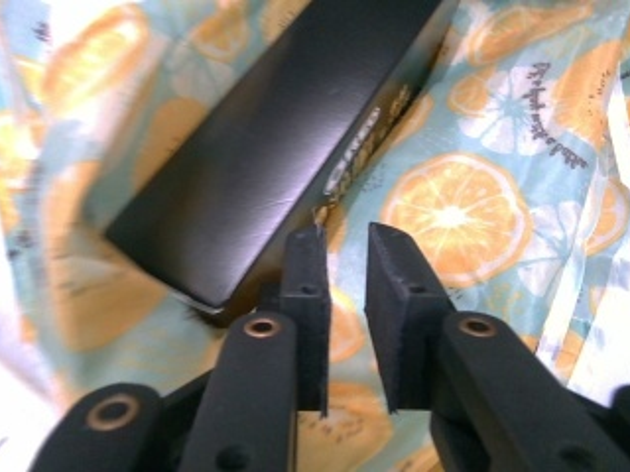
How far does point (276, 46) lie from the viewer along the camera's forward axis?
16.3 centimetres

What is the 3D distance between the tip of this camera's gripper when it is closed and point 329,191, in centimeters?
4.9

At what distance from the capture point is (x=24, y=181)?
0.14 m

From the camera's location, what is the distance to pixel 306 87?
0.15 meters

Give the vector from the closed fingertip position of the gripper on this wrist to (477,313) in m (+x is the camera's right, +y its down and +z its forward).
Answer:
(0.022, 0.007, -0.038)

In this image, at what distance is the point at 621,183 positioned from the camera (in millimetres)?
167

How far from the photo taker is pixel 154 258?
0.419 feet

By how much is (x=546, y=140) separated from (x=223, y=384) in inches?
6.13

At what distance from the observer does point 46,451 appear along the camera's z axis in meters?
0.05

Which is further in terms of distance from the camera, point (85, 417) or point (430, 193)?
point (430, 193)

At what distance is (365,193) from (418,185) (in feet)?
0.07

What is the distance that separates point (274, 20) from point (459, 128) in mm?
84

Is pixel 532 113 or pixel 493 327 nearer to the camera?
pixel 493 327

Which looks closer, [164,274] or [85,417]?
[85,417]

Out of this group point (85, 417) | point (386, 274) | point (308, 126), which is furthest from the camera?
point (308, 126)

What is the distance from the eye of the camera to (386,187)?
168 millimetres

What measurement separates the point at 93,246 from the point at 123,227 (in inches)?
0.41

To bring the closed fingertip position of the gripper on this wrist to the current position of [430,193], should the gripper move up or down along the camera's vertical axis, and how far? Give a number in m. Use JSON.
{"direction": "up", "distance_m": 0.022}

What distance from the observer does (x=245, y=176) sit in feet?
0.45

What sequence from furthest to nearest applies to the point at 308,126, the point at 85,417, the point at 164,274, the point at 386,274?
1. the point at 308,126
2. the point at 164,274
3. the point at 386,274
4. the point at 85,417

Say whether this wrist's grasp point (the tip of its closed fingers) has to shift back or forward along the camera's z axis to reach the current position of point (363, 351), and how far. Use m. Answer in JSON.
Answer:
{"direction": "forward", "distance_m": 0.029}

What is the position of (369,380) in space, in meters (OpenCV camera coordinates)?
(0.018, 0.047, 0.140)

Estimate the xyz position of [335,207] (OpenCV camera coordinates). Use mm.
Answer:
(8, -11, 172)

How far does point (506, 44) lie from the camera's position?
0.643ft

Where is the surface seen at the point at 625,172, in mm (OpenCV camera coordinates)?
(120, -25, 168)

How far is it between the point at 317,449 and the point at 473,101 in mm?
142

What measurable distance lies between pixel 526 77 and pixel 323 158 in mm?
95
